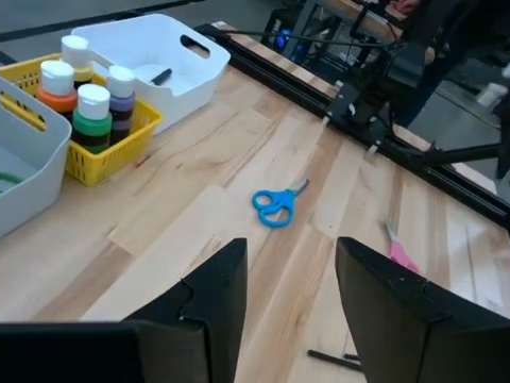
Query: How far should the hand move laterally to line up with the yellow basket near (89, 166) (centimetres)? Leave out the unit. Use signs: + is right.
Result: -18.2
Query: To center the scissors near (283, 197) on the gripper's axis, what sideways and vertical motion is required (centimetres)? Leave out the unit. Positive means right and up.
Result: (1.2, -10.6)
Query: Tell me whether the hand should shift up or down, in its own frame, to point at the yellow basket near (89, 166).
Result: down
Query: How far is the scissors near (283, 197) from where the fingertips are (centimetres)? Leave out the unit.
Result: 35.5
